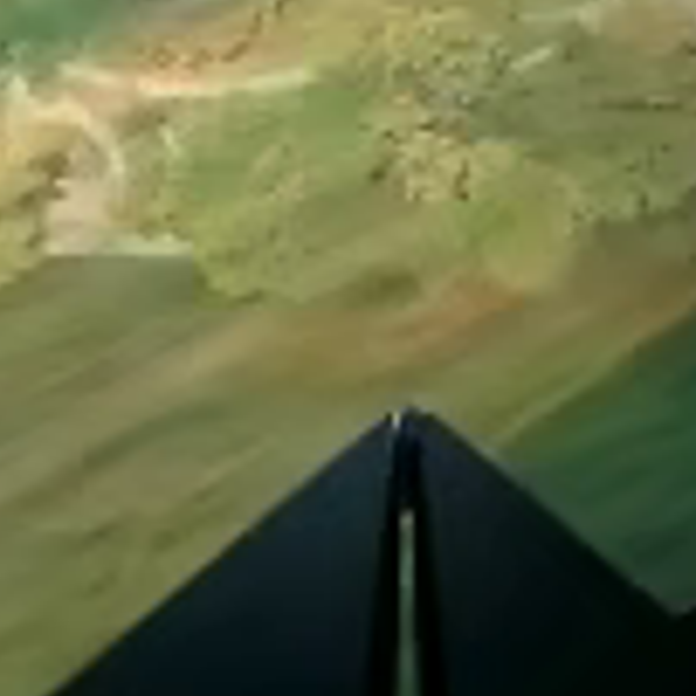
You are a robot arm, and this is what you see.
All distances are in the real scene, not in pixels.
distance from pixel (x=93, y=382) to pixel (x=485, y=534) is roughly 0.33 m
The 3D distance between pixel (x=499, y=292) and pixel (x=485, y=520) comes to 0.34 m.
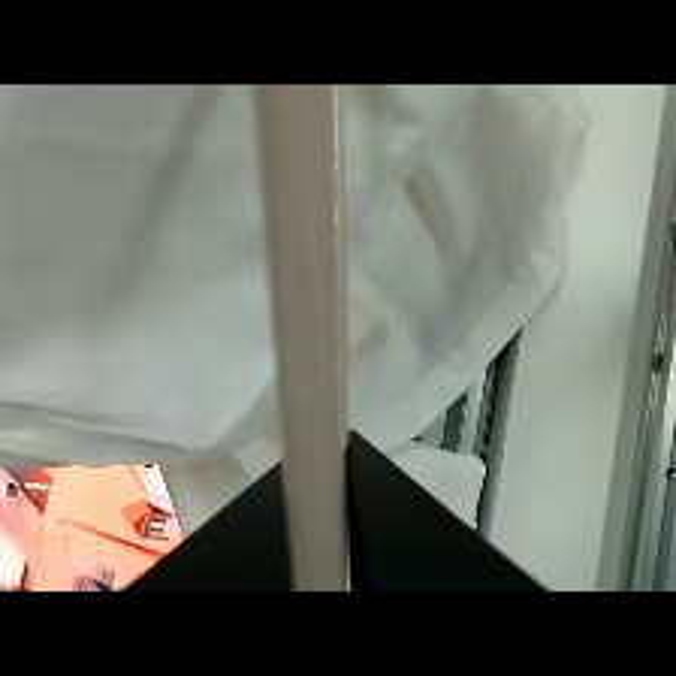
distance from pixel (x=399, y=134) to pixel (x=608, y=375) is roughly 0.16 m
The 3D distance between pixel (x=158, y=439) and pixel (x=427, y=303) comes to 0.14 m.
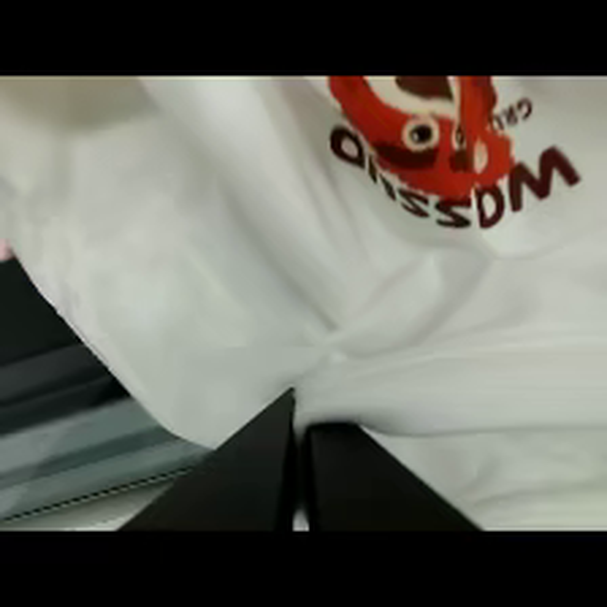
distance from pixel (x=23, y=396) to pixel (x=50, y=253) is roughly 0.06 m
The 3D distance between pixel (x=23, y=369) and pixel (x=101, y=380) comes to 0.03 m.
